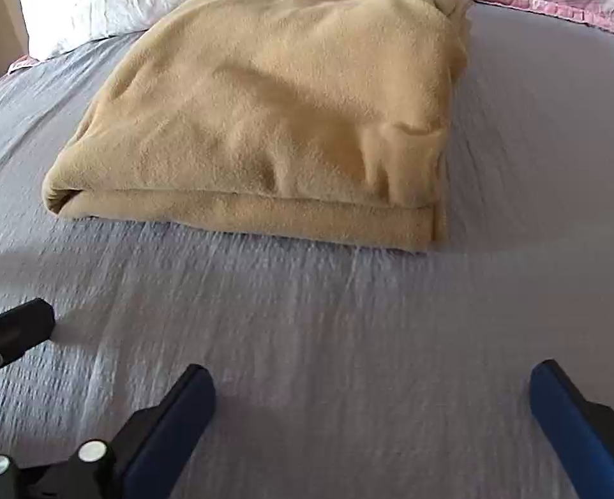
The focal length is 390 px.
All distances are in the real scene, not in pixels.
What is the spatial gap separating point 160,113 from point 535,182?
0.594 feet

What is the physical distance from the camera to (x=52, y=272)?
0.179 m

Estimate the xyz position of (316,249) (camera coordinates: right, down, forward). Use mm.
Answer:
(4, 0, 164)

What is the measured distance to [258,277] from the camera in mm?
159

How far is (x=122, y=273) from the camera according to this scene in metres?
0.171

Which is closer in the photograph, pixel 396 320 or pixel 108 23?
pixel 396 320

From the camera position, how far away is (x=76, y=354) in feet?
0.485

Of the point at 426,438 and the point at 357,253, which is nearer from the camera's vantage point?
the point at 426,438

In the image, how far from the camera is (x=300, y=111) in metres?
0.140

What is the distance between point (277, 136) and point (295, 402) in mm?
91

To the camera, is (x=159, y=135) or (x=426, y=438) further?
(x=159, y=135)

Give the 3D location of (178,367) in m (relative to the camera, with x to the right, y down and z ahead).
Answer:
(-0.050, 0.043, 0.139)

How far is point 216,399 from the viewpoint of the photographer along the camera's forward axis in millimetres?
129

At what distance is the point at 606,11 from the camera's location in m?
0.278

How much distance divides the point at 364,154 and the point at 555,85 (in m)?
0.199

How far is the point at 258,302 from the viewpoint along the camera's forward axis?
0.152m

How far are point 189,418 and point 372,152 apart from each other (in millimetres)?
102

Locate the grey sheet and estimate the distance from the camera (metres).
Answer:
(599, 240), 0.142 metres
